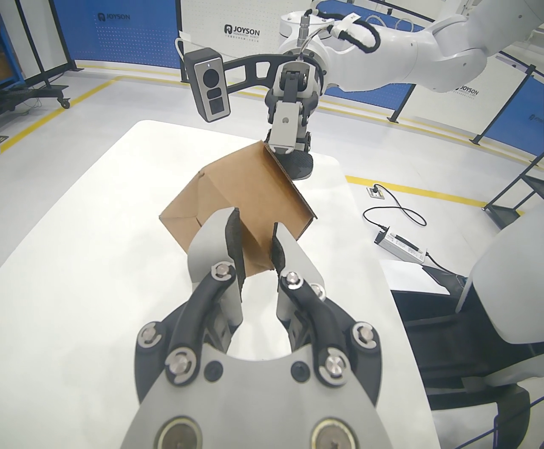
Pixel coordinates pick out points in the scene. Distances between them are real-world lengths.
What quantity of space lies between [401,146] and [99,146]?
2.945m

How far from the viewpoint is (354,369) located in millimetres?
63

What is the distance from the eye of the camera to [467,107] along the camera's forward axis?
2.584 m

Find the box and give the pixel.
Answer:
(238,187)

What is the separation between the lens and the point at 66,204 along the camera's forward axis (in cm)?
33.6

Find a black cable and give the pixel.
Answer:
(399, 208)

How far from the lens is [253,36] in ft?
7.091

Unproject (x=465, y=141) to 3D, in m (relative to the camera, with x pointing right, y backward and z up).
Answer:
(3.002, -2.752, 1.267)

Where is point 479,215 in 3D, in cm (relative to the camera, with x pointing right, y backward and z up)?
(187.9, -161.3, 11.2)

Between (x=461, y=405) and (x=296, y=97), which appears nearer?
(x=296, y=97)

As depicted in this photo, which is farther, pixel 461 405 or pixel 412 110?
pixel 412 110

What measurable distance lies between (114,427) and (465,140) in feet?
14.428

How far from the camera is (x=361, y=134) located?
228.8 cm

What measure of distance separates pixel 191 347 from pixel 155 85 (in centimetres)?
315.4

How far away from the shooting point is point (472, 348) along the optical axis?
49.9cm

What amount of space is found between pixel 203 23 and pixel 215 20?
0.143 m

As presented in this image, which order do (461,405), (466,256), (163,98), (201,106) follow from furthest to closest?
(163,98)
(466,256)
(461,405)
(201,106)

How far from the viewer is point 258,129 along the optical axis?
197.7 centimetres

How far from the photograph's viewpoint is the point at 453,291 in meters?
0.641
